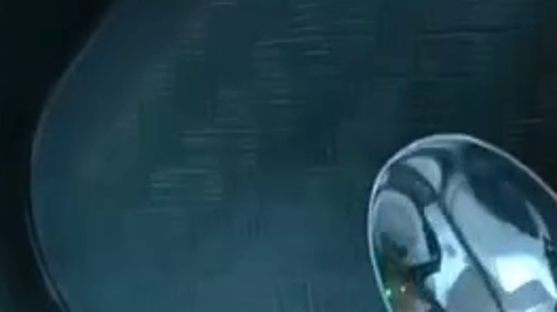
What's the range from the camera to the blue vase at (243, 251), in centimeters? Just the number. not in frame
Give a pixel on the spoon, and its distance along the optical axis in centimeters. (482, 268), 13.1 cm
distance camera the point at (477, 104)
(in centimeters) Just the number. 13.7
